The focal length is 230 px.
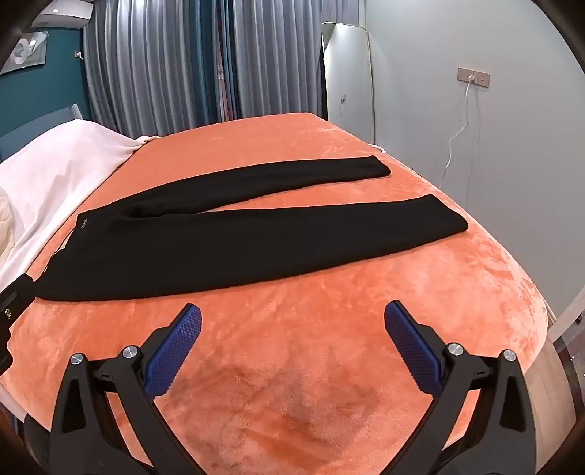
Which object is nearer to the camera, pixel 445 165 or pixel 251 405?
pixel 251 405

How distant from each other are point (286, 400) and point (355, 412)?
0.205 ft

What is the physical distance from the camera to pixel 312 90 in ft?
5.58

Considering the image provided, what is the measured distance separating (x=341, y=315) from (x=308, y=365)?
6.9cm

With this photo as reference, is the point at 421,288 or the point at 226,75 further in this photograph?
the point at 226,75

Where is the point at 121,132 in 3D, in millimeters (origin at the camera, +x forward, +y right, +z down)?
(1600, -1671, -1055)

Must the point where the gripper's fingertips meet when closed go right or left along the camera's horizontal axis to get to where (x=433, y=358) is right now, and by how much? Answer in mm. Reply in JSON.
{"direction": "right", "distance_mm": 55}

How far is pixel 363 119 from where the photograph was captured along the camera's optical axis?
1946mm

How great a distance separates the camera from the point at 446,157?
1135 mm

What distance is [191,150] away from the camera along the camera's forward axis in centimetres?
89.1

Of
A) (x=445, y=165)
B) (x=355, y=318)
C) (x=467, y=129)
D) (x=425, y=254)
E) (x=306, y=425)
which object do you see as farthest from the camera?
(x=445, y=165)

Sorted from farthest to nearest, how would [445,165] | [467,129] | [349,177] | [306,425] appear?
[445,165], [467,129], [349,177], [306,425]

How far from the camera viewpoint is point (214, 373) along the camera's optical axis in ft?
0.61

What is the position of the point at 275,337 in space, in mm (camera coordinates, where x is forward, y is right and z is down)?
(220, -15, 103)

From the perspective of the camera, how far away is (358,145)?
75.9cm

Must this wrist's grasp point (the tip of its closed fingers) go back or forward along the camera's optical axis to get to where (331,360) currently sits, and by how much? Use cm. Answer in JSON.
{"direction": "forward", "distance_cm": 6.5}

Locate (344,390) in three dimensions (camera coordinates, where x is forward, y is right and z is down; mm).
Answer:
(167, 50, 137)

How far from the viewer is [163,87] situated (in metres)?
1.46

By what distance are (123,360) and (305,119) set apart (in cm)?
141.8

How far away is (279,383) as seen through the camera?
178 millimetres

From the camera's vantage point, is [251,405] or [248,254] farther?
[248,254]

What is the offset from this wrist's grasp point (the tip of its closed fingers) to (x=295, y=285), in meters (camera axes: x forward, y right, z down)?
(0.146, 0.006, 0.021)

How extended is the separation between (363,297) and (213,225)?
259 millimetres

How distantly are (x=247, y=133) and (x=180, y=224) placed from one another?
0.83m

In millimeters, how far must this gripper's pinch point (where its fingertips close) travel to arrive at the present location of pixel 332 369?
111

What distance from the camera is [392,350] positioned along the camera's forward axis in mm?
192

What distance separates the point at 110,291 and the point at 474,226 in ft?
2.11
